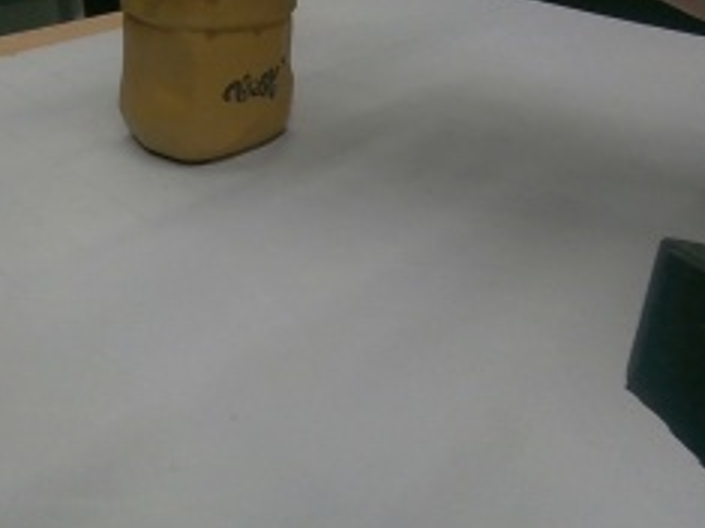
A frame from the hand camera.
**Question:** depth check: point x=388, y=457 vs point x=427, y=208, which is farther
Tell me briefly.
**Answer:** Point x=427, y=208, I'd say.

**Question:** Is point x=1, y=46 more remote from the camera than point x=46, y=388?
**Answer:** Yes.

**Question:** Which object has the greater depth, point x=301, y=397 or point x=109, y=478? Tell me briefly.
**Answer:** Looks like point x=301, y=397.

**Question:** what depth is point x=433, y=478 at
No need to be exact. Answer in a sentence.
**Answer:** The camera is 171 mm from point x=433, y=478.

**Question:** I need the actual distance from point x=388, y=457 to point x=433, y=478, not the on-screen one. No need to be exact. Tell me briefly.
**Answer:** Best guess: 13 mm.

